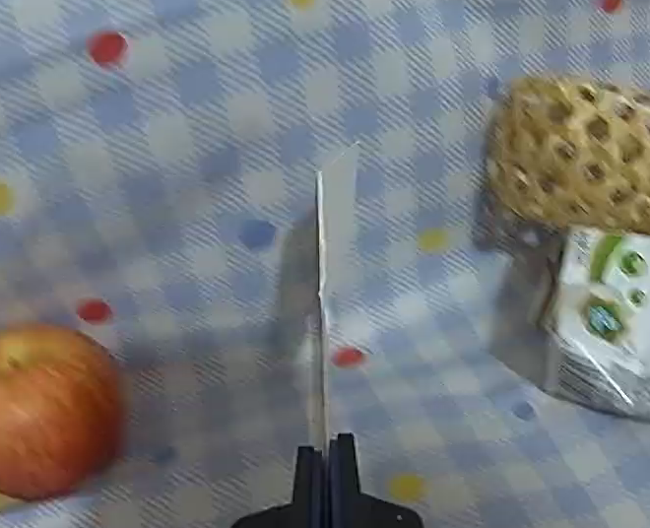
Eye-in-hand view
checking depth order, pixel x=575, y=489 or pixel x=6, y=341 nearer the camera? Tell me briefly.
Pixel x=575, y=489 is closer.
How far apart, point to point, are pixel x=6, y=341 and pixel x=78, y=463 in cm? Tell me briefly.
It comes to 6.3 cm.
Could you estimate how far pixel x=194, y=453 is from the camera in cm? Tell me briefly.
24.0 cm or so.
